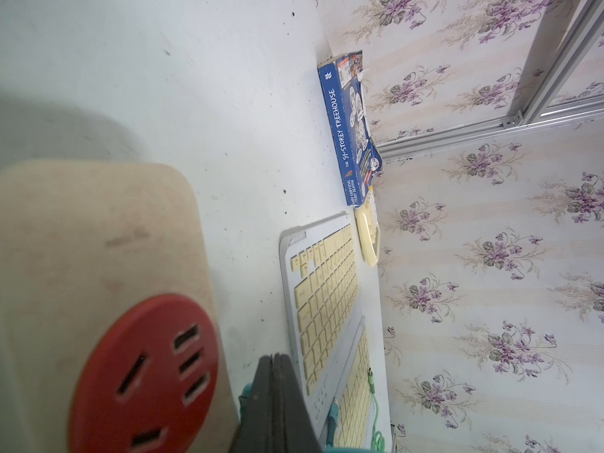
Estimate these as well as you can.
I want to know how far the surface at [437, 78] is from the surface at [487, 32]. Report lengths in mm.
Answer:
108 mm
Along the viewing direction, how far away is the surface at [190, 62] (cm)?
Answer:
11.5 cm
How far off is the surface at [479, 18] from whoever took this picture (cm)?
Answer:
48.4 cm
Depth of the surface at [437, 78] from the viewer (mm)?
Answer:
607 mm
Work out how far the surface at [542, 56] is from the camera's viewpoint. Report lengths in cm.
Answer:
57.1 cm
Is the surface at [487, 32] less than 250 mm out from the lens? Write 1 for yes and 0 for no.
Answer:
0
